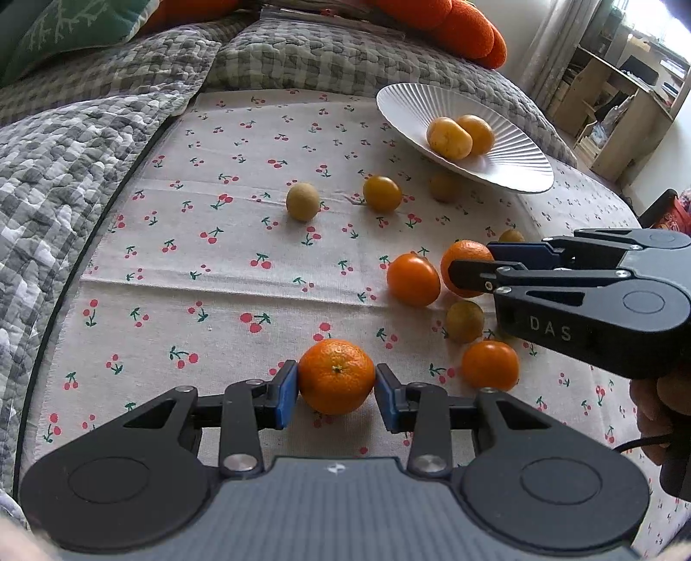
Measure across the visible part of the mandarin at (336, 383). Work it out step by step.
True size ≈ 3.5 cm
Endpoints: (336, 339), (336, 415)
Apparent size = 415 - 339 = 76 px
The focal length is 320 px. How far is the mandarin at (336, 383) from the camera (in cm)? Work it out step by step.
Depth = focal length × true size / apparent size = 320 × 3.5 / 76 = 14.7 cm
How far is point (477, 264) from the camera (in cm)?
16.6
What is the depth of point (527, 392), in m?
0.183
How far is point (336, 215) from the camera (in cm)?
23.9
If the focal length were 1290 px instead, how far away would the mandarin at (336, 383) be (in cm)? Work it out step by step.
Depth = focal length × true size / apparent size = 1290 × 3.5 / 76 = 59.4 cm
